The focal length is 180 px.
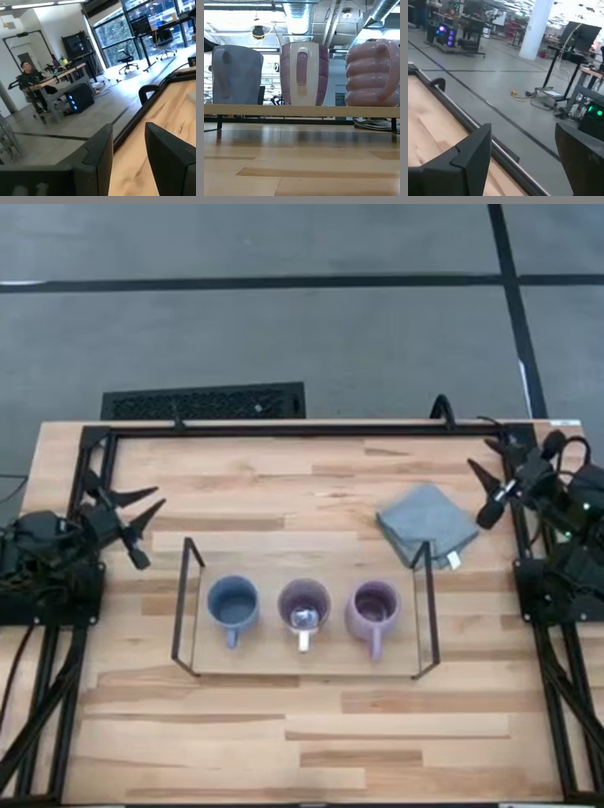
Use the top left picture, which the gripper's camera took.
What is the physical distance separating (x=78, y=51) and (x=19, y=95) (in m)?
2.367

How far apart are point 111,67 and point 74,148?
405.0 cm

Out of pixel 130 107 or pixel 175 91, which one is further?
pixel 130 107

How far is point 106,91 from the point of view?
4.870 metres

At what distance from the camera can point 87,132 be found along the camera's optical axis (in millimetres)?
2996

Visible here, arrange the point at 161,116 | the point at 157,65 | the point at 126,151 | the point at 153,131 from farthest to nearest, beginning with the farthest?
the point at 157,65 → the point at 161,116 → the point at 126,151 → the point at 153,131

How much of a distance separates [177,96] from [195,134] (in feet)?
0.863

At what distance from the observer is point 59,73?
400.6 cm

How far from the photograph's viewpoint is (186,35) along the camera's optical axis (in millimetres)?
4559

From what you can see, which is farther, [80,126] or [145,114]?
[80,126]

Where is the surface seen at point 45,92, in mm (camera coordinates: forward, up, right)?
(3951, 111, -1137)

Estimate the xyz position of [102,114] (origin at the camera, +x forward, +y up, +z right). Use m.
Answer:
(3.461, -0.326, 0.099)

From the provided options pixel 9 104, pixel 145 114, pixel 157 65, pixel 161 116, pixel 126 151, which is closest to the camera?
pixel 126 151

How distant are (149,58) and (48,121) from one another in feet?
11.293

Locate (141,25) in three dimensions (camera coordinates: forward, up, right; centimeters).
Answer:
(474.8, 198.8, 119.1)

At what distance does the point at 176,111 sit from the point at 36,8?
224.41 inches

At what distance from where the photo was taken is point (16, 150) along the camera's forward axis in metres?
3.440

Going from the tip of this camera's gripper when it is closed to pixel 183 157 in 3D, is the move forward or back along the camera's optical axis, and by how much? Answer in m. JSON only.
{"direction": "back", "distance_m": 0.047}

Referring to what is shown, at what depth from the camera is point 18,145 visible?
3105 millimetres

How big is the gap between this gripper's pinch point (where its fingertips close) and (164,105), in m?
0.562

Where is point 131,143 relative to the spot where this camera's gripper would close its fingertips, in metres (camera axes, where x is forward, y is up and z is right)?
(0.385, -0.109, 0.077)

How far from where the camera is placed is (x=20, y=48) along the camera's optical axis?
18.287ft

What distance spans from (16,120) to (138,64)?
165.41 inches

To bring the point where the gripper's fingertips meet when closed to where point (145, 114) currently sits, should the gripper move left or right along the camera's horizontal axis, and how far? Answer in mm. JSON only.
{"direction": "right", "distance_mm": 151}

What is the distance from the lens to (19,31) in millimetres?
5918

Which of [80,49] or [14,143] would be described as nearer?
[14,143]

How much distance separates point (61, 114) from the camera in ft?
15.138
